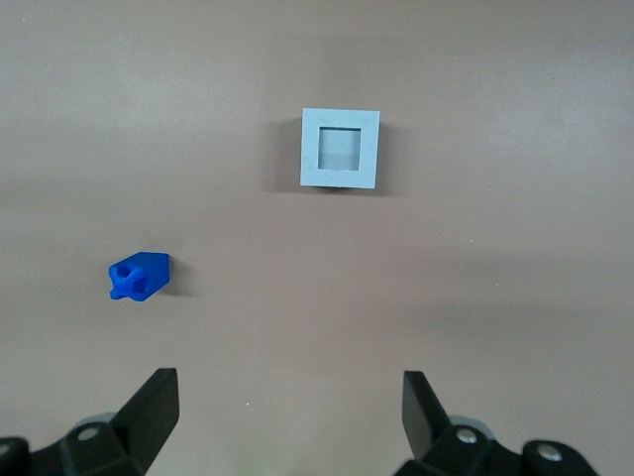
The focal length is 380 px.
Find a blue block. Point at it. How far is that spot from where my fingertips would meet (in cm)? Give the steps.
Where the fingertips would meet: pixel (297, 370), depth ≈ 15.5 cm
Blue block: pixel (340, 138), depth ≈ 46.1 cm
Forward = object depth - fingertip depth = 46.1 - 15.5 = 30.6 cm
Right of the fingertips ≈ 3.2 cm
Down from the fingertips ≈ -17.4 cm
Distance = √(forward² + right² + down²) = √(30.6² + 3.2² + (-17.4)²) = 35.3 cm
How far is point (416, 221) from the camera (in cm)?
54.5
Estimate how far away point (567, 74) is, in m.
0.503
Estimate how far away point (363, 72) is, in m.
0.508
